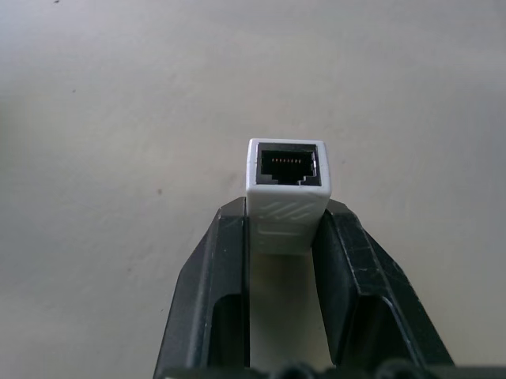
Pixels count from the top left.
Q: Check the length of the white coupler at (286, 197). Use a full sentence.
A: Tip to tip, the white coupler at (286, 197) measures about 0.035 meters.
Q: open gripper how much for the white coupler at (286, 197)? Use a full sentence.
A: The white coupler at (286, 197) has a width of 0.021 meters.
